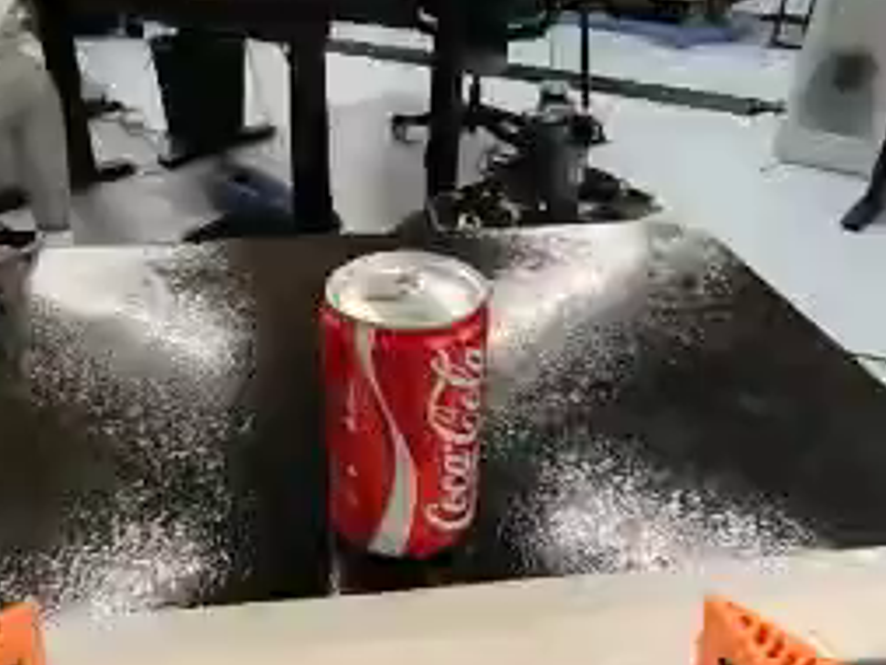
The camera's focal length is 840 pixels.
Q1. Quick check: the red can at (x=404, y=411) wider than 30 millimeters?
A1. yes

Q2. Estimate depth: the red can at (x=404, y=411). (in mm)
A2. It's 275 millimeters away.

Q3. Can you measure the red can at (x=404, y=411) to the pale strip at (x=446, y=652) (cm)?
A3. Close to 8.1 centimeters.

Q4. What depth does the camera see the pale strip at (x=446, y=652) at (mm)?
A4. 275 millimeters or so.

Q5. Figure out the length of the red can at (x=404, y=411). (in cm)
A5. It comes to about 11.1 centimeters.

